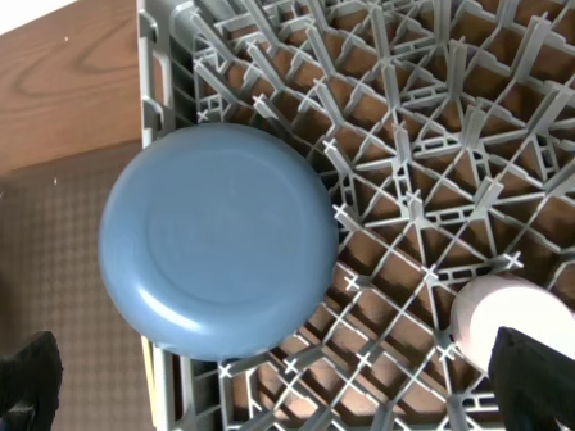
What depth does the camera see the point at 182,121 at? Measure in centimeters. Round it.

43 cm

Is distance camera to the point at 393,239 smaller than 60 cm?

yep

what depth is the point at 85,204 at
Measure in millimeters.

500 mm

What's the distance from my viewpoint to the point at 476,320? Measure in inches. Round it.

10 in

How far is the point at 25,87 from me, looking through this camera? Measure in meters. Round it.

0.58 m

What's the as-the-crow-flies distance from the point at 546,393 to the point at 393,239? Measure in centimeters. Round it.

31 cm

